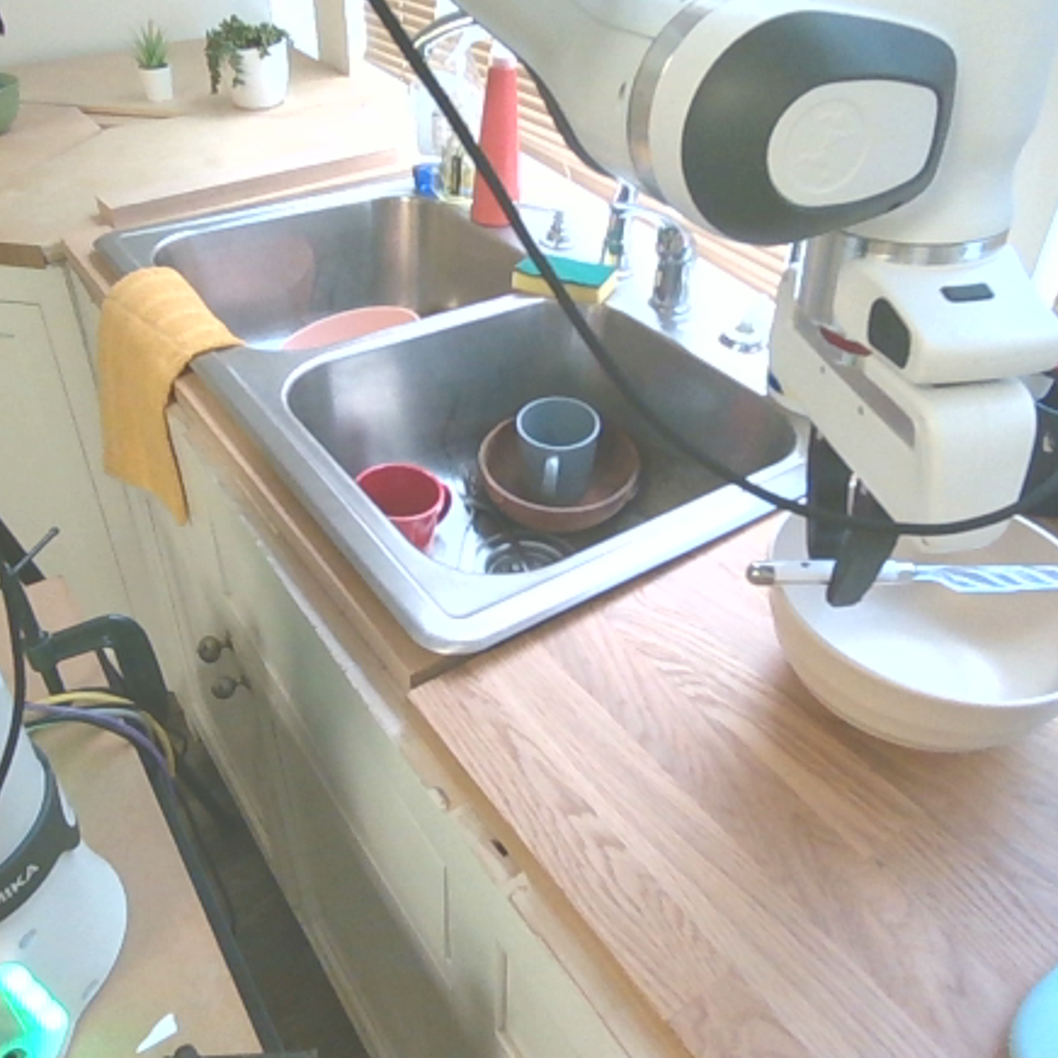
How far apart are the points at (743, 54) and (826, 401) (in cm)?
22.0
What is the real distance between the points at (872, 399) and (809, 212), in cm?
13.1
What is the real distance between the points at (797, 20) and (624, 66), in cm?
7.9
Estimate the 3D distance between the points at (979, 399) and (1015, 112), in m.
0.11
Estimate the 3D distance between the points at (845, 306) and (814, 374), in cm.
9.3
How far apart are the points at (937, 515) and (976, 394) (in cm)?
5.3
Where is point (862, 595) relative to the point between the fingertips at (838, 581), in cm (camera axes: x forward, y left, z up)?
-3.0, -0.2, -0.5
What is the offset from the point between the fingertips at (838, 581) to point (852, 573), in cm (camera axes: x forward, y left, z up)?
-4.4, 0.9, 0.9
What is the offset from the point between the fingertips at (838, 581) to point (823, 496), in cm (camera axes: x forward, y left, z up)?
-1.0, 1.2, 5.0
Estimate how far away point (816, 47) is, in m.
0.33
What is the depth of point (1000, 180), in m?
0.40
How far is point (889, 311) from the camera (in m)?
0.40
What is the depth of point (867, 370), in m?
0.46
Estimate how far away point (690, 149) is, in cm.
35.2
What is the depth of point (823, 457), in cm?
53.0
